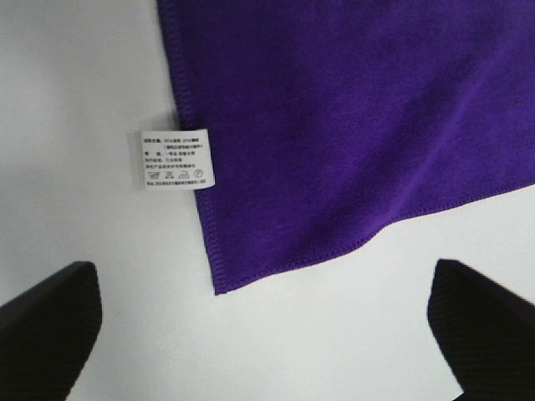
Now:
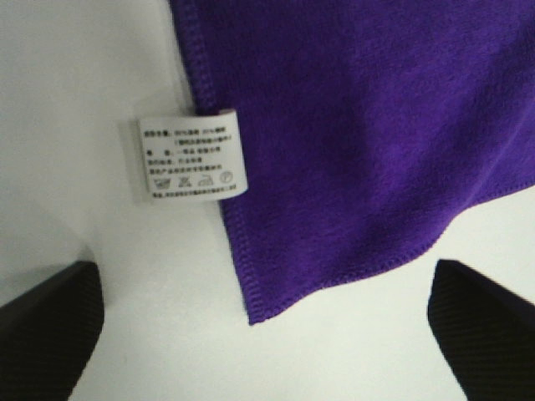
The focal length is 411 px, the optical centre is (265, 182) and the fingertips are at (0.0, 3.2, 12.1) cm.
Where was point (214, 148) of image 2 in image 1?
[190, 152]
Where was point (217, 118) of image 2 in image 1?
[193, 132]
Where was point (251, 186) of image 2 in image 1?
[218, 184]
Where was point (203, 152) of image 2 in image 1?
[183, 154]
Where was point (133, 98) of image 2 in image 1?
[138, 118]
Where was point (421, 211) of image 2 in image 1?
[351, 215]
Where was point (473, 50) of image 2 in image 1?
[388, 100]
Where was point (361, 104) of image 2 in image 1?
[301, 132]
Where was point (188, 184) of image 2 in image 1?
[171, 176]
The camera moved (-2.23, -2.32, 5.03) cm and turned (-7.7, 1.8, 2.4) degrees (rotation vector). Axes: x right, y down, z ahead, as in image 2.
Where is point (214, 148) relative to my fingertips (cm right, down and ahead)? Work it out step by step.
In image 1: (190, 152)
Lens distortion: small
Without the rotation = (190, 152) rotated by (7.7, -1.8, -2.4) degrees = (173, 99)
Parallax in y = 99 - 148 = -49 px
Pixels from centre = 99 - 182 = -83 px
Depth = (focal length * move down - pixels from centre * move ahead) / parallax = (411 * (-2.32) - (-83) * 5.03) / (-49) = (-953.52 - (-417.49)) / (-49) = -536.03 / (-49) = 10.9 cm
Right of the camera = (x - centre x) * depth / focal length = (214 - 265) * 10.9 / 411 = -1.4 cm
Down from the camera = (y - centre y) * depth / focal length = (148 - 182) * 10.9 / 411 = -0.9 cm
From the fingertips = (right, down, depth) - fingertips = (-1.4, -0.9, 10.9) - (0.0, 3.2, 12.1) = (-1.4, -4.1, -1.2) cm
Would closing now pinch that exact spot? no
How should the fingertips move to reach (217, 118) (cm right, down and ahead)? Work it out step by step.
In image 1: (193, 132)
Lens distortion: small
Without the rotation = (193, 132) rotated by (7.7, -1.8, -2.4) degrees = (174, 78)
Parallax in x = 174 - 217 = -43 px
Pixels from centre = 174 - 265 = -91 px
Depth = (focal length * move right - pixels from centre * move ahead) / parallax = (411 * (-2.23) - (-91) * 5.03) / (-43) = (-916.53 - (-457.73)) / (-43) = -458.8 / (-43) = 10.7 cm
Right of the camera = (x - centre x) * depth / focal length = (217 - 265) * 10.7 / 411 = -1.2 cm
Down from the camera = (y - centre y) * depth / focal length = (118 - 182) * 10.7 / 411 = -1.7 cm
From the fingertips = (right, down, depth) - fingertips = (-1.2, -1.7, 10.7) - (0.0, 3.2, 12.1) = (-1.2, -4.9, -1.4) cm
Would closing now pinch that exact spot? no
